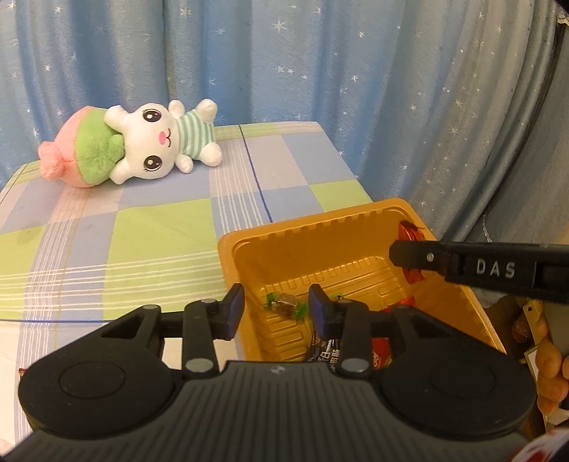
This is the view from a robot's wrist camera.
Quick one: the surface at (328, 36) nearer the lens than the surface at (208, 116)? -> Nope
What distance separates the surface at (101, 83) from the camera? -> 49.2cm
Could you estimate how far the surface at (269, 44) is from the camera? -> 47.8cm
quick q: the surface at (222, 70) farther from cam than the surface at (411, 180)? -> Nope
